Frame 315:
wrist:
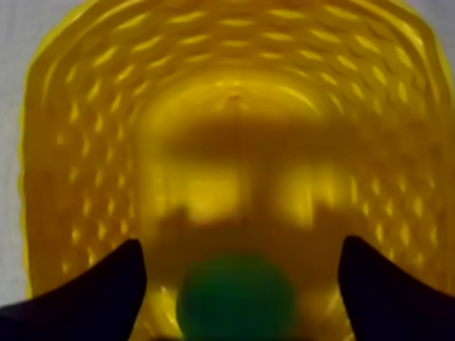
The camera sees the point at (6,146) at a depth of 22.3 cm.
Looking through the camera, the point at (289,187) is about 21.6 cm away.
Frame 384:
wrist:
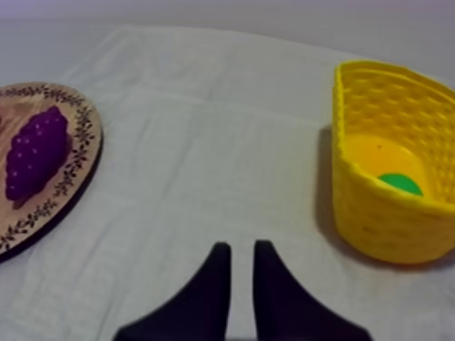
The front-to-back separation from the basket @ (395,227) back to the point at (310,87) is 24.7 cm.
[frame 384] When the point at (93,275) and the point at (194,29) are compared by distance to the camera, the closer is the point at (93,275).
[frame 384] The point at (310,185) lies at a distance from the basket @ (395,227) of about 12.4 cm.
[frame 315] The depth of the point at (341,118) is 21.4 cm.
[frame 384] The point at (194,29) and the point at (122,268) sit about 46.7 cm from each other.
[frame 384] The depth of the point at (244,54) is 55.3 cm.
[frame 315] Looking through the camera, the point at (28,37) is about 23.1 cm away.
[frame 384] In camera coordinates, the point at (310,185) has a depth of 36.3 cm.
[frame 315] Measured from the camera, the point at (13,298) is 21.2 cm away.
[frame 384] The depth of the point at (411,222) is 23.8 cm.
